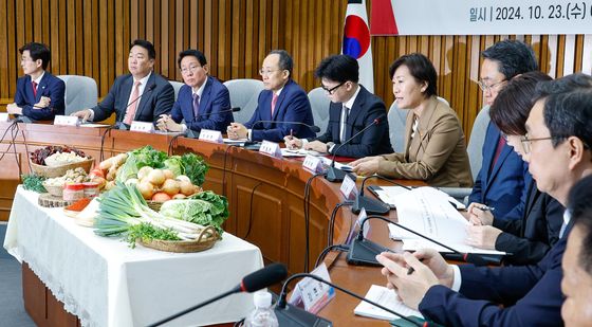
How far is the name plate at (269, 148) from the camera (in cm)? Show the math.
Opposite edges: (258, 149), (281, 154)
Real size across the line of sight: about 12.0 cm
Size in pixels = sqrt((281 - 258)^2 + (154 - 149)^2) = 24 px
Focal length: about 740 px
Distance = focal length * real size / size in pixels = 740 * 12.0 / 24 = 370.0 cm
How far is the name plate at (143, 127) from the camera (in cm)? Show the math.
Opposite edges: (130, 125), (154, 128)
Real size across the line of sight: about 15.8 cm
Size in pixels = sqrt((154 - 130)^2 + (128 - 125)^2) = 24 px
Distance = focal length * real size / size in pixels = 740 * 15.8 / 24 = 487.2 cm
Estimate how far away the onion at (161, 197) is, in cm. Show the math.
Opposite edges: (152, 197), (171, 197)
Real size across the line of sight: about 7.0 cm
Size in pixels = 171 - 152 = 19 px
Distance = focal length * real size / size in pixels = 740 * 7.0 / 19 = 272.6 cm
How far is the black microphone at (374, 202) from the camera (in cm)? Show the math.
Opposite edges: (351, 206), (394, 206)
Real size across the line of sight: about 13.8 cm
Size in pixels = 394 - 351 = 43 px
Distance = focal length * real size / size in pixels = 740 * 13.8 / 43 = 237.5 cm
